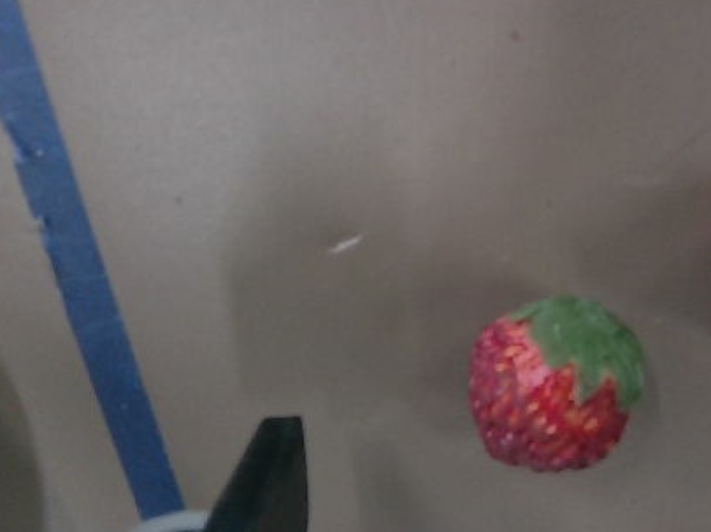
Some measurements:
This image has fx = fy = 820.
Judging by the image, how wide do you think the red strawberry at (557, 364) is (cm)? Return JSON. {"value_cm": 3.1}
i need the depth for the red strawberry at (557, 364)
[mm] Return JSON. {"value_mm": 144}
